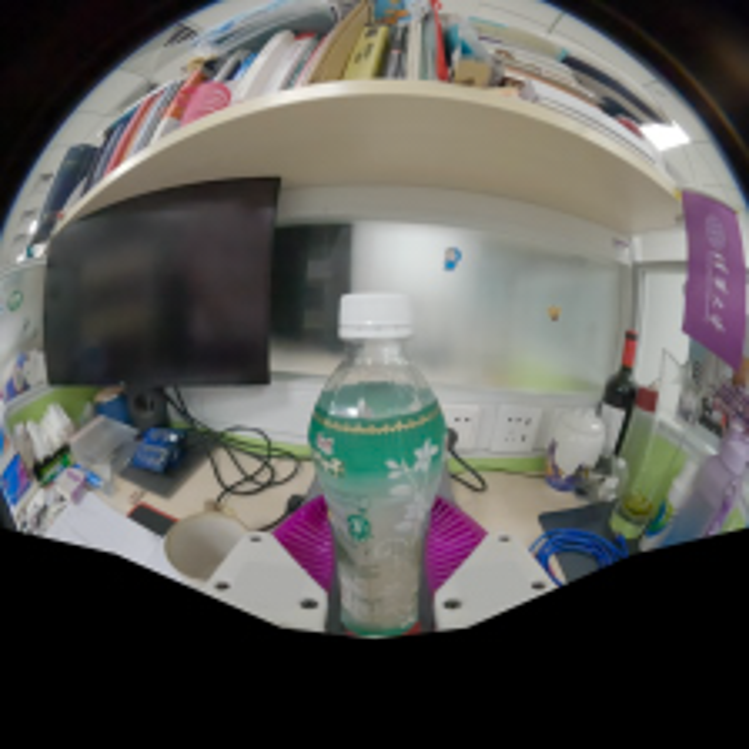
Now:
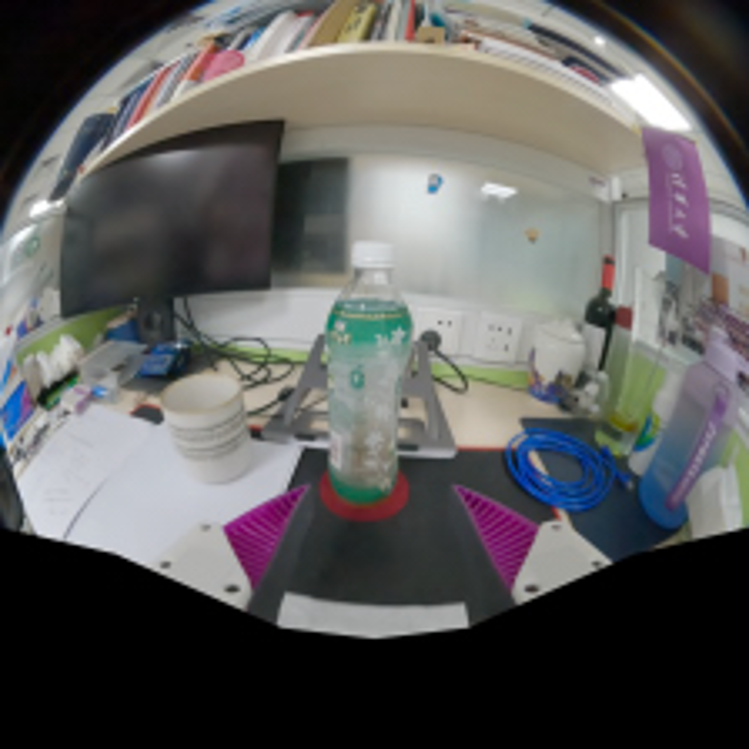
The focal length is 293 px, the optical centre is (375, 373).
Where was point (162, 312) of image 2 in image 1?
[153, 395]
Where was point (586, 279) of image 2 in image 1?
[606, 354]
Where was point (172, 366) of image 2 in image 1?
[167, 462]
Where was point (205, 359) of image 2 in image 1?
[201, 449]
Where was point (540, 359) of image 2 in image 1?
[560, 454]
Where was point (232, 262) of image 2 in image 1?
[225, 352]
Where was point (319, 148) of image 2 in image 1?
[319, 213]
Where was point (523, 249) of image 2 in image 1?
[543, 328]
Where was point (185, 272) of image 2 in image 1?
[173, 360]
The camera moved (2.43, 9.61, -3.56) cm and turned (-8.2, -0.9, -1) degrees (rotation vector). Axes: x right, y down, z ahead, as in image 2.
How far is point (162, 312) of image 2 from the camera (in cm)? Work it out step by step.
Match in image 1: (153, 395)
Lens distortion: too large to triangulate
Depth by eye ~ 47.6 cm
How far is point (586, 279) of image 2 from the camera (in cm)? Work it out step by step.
Match in image 1: (606, 354)
Lens distortion: too large to triangulate
Depth by eye ~ 45.1 cm
